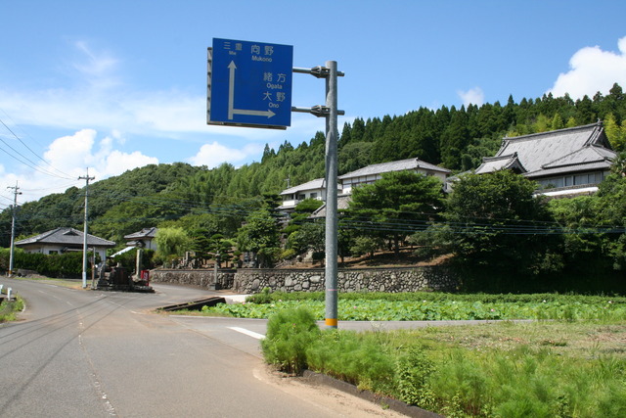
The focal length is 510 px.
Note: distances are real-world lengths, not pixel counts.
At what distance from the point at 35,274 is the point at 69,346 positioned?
162 ft

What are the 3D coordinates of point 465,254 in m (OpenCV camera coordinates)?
(9.83, 2.91, 32.66)

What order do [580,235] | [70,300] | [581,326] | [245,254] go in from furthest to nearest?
[245,254] → [580,235] → [70,300] → [581,326]

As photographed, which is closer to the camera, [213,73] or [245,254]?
[213,73]

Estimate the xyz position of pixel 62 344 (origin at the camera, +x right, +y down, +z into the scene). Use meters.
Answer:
(-5.38, 2.90, 10.84)

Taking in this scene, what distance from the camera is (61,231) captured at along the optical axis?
63531mm

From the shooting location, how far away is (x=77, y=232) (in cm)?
6412

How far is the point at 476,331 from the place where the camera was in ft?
40.6

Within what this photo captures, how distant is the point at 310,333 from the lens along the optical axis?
8.07 metres

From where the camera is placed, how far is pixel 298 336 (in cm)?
800

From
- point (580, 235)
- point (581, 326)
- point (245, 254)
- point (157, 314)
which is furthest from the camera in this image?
point (245, 254)

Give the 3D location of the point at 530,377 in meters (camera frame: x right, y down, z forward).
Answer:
(2.17, 1.68, 5.05)

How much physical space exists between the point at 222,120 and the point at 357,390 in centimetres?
513

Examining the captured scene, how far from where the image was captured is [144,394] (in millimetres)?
6672

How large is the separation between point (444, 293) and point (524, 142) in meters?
26.0

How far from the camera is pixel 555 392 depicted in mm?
4676

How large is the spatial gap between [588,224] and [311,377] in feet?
97.9

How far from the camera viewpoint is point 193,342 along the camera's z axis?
11.4 meters

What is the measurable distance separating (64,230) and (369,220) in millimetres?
45128

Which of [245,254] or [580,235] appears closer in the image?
[580,235]

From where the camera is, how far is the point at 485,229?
31.4 meters

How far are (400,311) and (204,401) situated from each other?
14221 mm

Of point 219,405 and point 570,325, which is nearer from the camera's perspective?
point 219,405
